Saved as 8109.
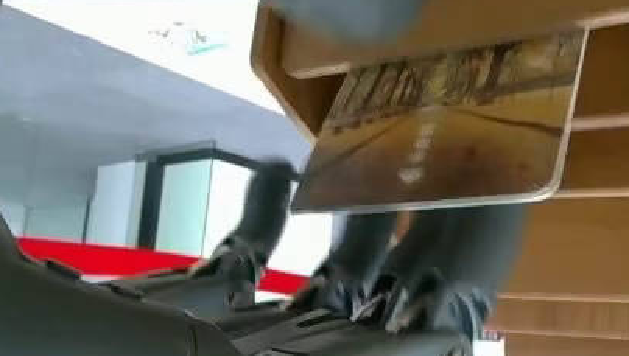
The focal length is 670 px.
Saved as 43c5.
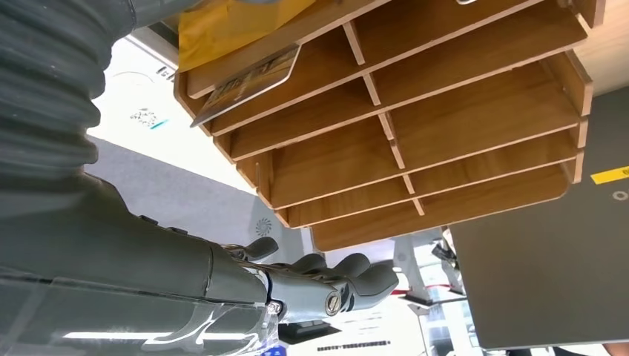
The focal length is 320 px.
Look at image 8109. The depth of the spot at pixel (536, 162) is 10.0 cm.
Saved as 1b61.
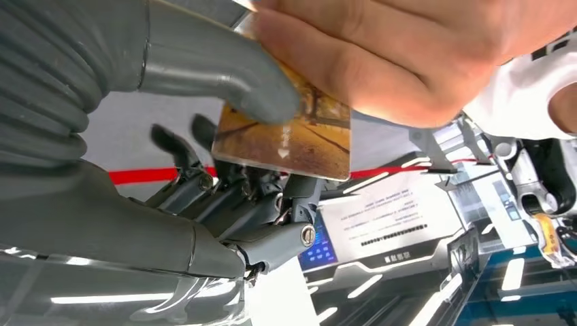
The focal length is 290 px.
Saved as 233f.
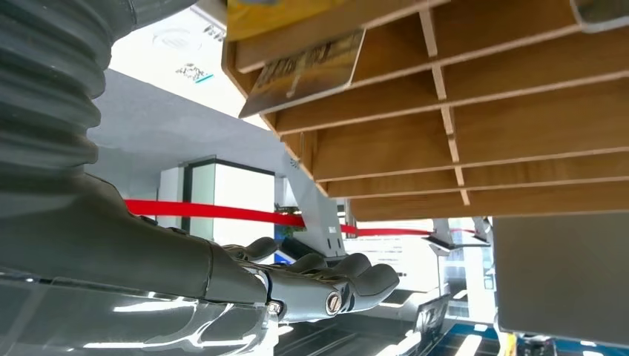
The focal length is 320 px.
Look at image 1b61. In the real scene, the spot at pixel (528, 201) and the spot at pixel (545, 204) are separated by 6.3 cm, point to point.
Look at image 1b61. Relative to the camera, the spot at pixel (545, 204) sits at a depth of 126.9 cm.
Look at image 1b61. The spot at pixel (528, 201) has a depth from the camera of 132.5 cm.
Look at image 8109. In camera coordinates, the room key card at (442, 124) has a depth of 11.8 cm.
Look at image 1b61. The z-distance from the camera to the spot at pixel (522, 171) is 134.0 cm.
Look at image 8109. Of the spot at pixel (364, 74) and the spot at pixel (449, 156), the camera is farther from the spot at pixel (364, 74).
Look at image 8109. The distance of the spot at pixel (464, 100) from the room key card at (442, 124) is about 0.7 cm.
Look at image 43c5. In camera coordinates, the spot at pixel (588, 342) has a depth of 24.9 cm.
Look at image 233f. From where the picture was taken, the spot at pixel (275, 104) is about 12.7 cm away.
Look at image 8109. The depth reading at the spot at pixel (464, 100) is 12.0 cm.
